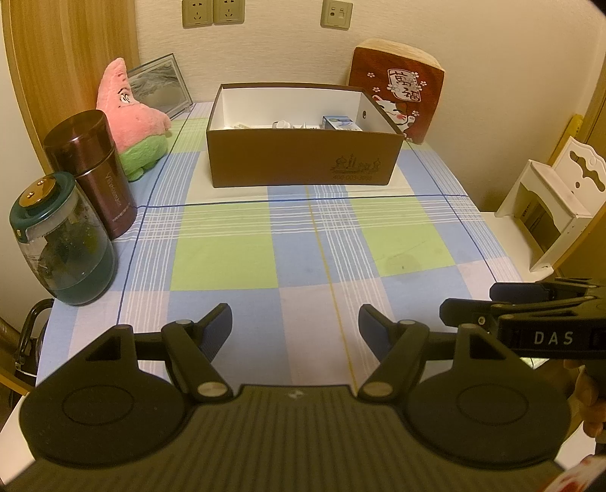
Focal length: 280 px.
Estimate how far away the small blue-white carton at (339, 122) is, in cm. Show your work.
Real size ≈ 7.5 cm
Edge pixels: (322, 122), (355, 123)
Size in pixels = √((355 − 322)² + (123 − 122)²) = 33 px
Distance from the camera = focal length × real size / size in pixels = 280 × 7.5 / 33 = 63.6 cm
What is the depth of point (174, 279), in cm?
36.3
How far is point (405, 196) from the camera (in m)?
0.524
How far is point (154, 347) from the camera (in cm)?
8.1
